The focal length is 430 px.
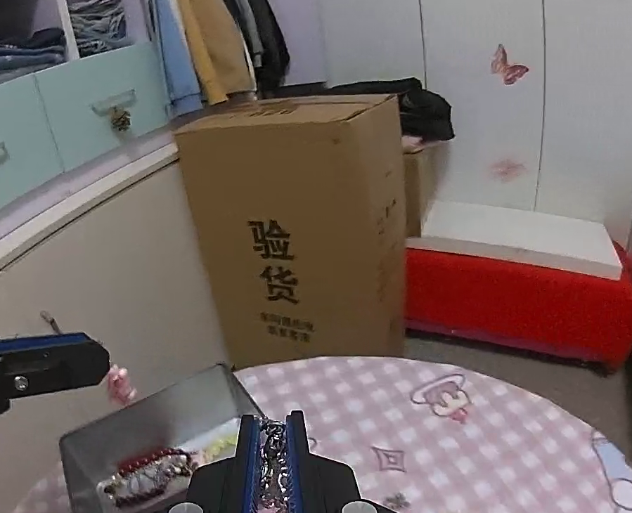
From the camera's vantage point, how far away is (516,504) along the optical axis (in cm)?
24.8

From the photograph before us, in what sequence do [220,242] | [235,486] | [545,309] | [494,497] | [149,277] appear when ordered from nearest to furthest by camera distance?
[235,486] < [494,497] < [149,277] < [220,242] < [545,309]

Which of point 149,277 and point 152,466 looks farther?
point 149,277

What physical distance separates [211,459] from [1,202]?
698 millimetres

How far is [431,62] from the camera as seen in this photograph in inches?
51.25

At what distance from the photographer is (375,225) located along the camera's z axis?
91.2 centimetres

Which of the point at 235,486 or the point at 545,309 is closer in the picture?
the point at 235,486

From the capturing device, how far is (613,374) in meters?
1.174

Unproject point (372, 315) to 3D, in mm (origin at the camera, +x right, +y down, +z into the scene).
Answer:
(133, 136, 1001)

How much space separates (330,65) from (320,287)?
85.7 cm

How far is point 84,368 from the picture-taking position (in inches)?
5.70

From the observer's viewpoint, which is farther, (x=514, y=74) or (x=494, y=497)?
(x=514, y=74)

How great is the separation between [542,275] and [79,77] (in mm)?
1278

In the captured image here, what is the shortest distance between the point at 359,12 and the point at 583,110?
78.5 centimetres

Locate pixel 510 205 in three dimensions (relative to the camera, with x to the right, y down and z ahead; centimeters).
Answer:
(68.7, -19.9, 143.2)

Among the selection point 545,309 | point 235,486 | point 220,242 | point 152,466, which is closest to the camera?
point 235,486

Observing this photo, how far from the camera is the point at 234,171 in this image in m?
0.927

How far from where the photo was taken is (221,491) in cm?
8.0

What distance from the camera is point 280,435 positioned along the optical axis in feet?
0.396

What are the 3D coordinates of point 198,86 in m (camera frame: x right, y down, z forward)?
(-0.286, -0.447, 1.031)

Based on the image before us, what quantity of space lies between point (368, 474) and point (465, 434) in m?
0.085

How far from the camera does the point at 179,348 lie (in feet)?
3.521

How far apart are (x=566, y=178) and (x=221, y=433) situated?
1410 millimetres
